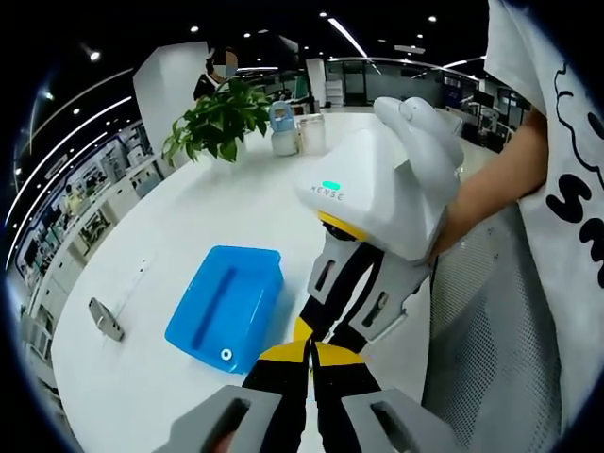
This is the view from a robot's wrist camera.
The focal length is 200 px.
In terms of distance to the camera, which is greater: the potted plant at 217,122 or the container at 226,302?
The potted plant is further away.

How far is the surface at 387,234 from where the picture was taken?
The camera is 7.6cm from the surface at 387,234.

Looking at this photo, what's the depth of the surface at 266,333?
23.7cm, roughly.

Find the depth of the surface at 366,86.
It's roughly 393.1cm from the lens.

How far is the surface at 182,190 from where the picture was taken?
Approximately 62.8cm.

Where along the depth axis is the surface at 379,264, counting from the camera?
12.7cm or so.

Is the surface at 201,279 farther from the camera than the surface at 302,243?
No

